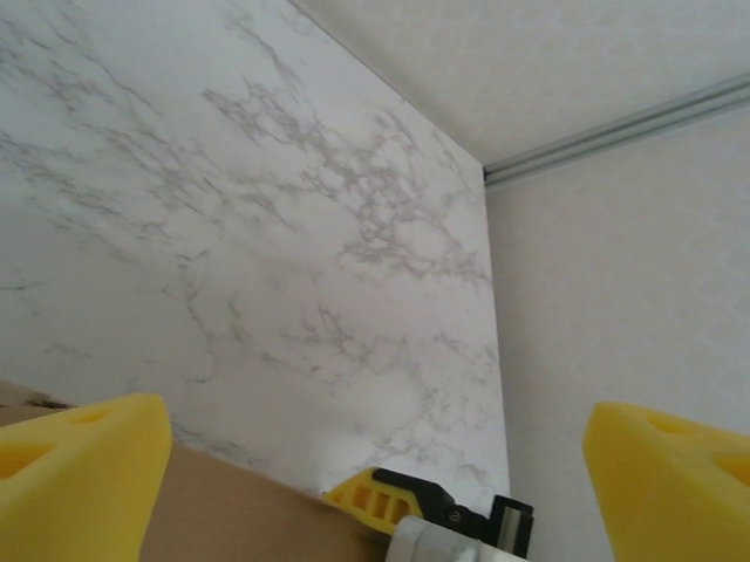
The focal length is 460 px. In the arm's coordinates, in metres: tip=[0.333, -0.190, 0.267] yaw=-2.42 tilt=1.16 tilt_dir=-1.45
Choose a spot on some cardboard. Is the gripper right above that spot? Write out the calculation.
Cardboard: at (219, 512)
Where the gripper would land: (2, 428)
Offset right in the image ≈ 0.029 m
Offset up in the image ≈ -0.028 m
Image right, in the arm's axes = (cos(yaw), sin(yaw)) = (cos(-2.42), sin(-2.42)) = (-0.751, -0.661)
Image up, in the arm's axes = (-sin(yaw), cos(yaw)) = (0.661, -0.751)
Move = offset right × image right + offset up × image up = 0.029 × (-0.751, -0.661) + (-0.028) × (0.661, -0.751) = (-0.040, 0.002) m
Goal = tip + move = (0.333, -0.190) + (-0.040, 0.002) = (0.293, -0.188) m
Distance to move = √((-0.040)² + 0.002²) = 0.040 m
Lined up (within 0.02 m)? 0.040 ≥ 0.02, so no
